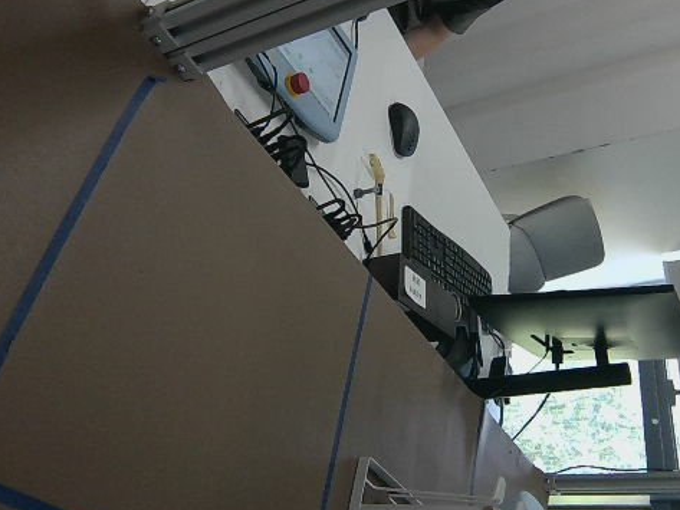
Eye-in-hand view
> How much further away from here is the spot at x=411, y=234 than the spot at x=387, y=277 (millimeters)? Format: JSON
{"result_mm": 178}
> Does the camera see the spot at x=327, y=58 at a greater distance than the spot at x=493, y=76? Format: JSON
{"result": false}
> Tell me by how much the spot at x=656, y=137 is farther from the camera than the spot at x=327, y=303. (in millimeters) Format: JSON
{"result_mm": 1396}
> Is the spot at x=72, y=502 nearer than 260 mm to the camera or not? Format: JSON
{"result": false}
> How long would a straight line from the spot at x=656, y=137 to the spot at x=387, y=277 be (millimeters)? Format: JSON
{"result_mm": 1565}
